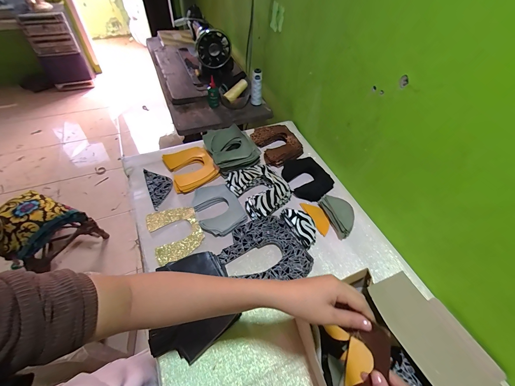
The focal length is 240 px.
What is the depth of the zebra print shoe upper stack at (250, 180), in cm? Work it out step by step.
Edge pixels: (239, 169), (272, 214)
True span ≈ 16.1 cm
Span in the image = sqrt((272 - 239)^2 + (214 - 169)^2) = 56 px
Distance from the camera = focal length * true span / span in the image = 240 * 16.1 / 56 = 69.0 cm
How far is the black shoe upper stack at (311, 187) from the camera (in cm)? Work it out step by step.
Edge pixels: (288, 160), (323, 196)
True span ≈ 15.8 cm
Span in the image = sqrt((323 - 288)^2 + (196 - 160)^2) = 50 px
Distance from the camera = focal length * true span / span in the image = 240 * 15.8 / 50 = 75.8 cm
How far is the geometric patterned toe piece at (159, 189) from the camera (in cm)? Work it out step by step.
Edge pixels: (143, 169), (156, 210)
True span ≈ 12.8 cm
Span in the image = sqrt((156 - 143)^2 + (210 - 169)^2) = 43 px
Distance from the camera = focal length * true span / span in the image = 240 * 12.8 / 43 = 71.4 cm
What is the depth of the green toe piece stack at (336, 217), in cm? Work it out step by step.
Edge pixels: (324, 195), (348, 235)
True span ≈ 13.0 cm
Span in the image = sqrt((348 - 324)^2 + (235 - 195)^2) = 47 px
Distance from the camera = focal length * true span / span in the image = 240 * 13.0 / 47 = 66.4 cm
